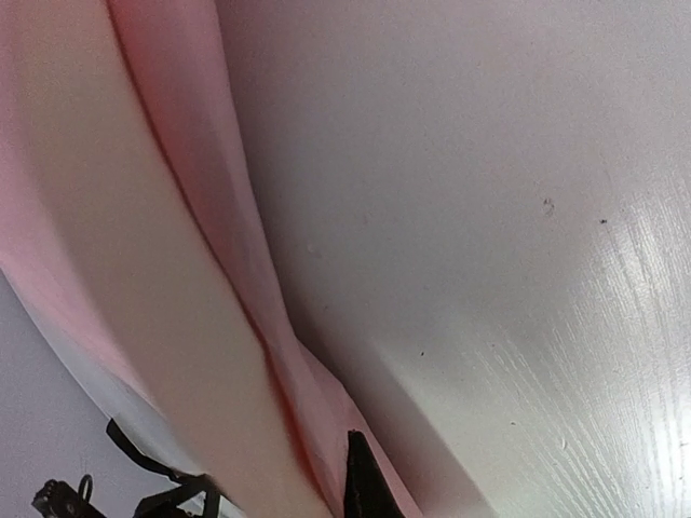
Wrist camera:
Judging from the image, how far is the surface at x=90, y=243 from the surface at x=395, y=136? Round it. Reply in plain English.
The distance is about 8 cm.
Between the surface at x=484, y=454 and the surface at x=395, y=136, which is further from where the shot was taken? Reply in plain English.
The surface at x=484, y=454, by depth.
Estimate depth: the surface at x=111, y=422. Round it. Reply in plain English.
Depth: 52 cm.
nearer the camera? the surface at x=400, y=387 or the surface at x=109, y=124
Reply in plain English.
The surface at x=109, y=124, I think.
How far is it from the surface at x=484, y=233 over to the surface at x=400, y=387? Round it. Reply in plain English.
~6 cm
